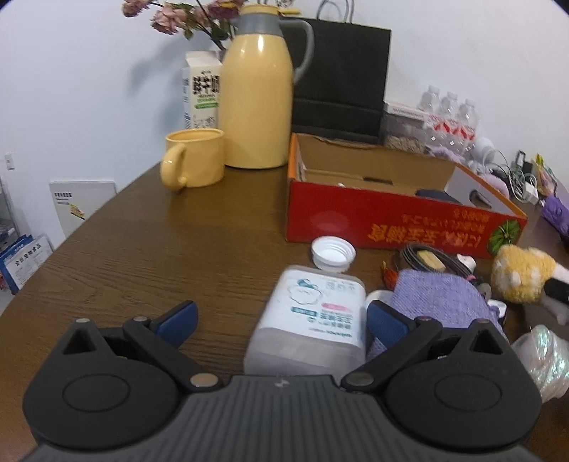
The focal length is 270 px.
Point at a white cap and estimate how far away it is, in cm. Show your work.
Position in the image: (333, 254)
Endpoints: (311, 249), (353, 259)
Span in pixels = √((353 - 311)² + (259 - 249)²) = 43 px
True span ≈ 4.0 cm
Depth = focal length × true span / span in pixels = 270 × 4.0 / 43 = 25.1 cm
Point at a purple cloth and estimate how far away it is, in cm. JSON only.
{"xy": [445, 297], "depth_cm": 15.5}
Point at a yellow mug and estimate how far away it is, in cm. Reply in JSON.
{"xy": [194, 159], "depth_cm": 35.8}
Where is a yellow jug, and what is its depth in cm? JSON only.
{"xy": [259, 77], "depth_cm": 37.4}
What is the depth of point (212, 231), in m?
0.289
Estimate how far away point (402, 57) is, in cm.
51.7
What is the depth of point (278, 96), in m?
0.403
